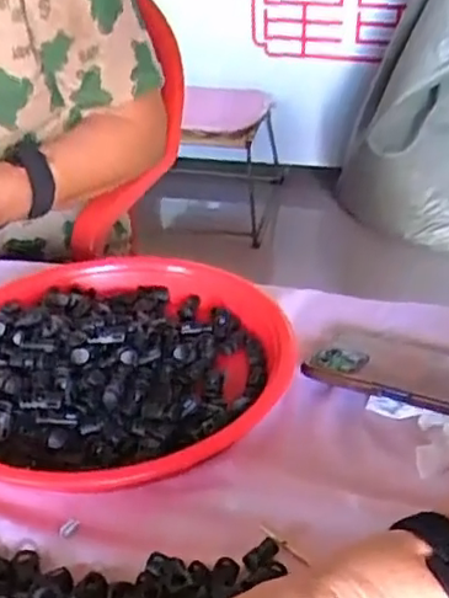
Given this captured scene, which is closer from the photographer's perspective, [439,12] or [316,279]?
[439,12]

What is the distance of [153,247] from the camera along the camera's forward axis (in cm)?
214.1

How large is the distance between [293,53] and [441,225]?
643mm

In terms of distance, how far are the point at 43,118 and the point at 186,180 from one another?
1320mm

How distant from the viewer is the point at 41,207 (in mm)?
729

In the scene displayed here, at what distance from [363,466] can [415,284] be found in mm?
1442

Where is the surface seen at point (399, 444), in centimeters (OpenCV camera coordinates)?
(11.4, 9.5, 44.9)

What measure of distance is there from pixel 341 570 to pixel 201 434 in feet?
0.54

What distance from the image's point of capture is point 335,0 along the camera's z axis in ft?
6.10

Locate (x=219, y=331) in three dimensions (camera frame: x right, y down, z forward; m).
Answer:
(-0.003, 0.027, 0.549)

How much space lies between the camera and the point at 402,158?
5.102 feet

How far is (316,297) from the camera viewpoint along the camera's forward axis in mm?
596

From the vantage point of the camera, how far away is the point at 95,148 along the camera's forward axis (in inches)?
30.33

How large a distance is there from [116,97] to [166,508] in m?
0.48

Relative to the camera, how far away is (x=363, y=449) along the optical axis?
443 mm

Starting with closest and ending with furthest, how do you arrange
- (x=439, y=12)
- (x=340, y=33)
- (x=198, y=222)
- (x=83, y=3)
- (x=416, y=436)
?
(x=416, y=436) < (x=83, y=3) < (x=439, y=12) < (x=340, y=33) < (x=198, y=222)

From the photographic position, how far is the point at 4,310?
55.8 cm

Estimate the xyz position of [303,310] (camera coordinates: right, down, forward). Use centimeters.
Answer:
(6.4, 1.1, 57.6)

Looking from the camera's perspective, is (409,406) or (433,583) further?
(409,406)

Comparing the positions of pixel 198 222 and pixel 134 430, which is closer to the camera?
pixel 134 430

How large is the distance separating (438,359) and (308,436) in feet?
0.39

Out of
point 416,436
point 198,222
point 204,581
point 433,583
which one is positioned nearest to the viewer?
point 433,583

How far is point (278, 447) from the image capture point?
17.41 inches
